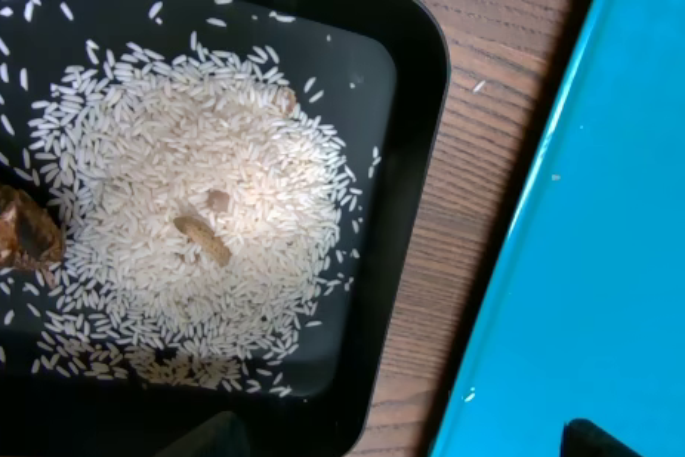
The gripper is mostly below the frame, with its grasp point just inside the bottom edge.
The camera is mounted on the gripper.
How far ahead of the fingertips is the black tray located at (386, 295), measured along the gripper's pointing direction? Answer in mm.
Estimated 102 millimeters.
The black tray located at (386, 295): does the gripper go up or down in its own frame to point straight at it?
It's down.
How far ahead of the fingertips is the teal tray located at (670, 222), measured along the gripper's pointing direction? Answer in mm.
Estimated 164 millimeters.
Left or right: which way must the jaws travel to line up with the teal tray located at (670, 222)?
Looks like right.
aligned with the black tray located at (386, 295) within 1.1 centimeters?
no
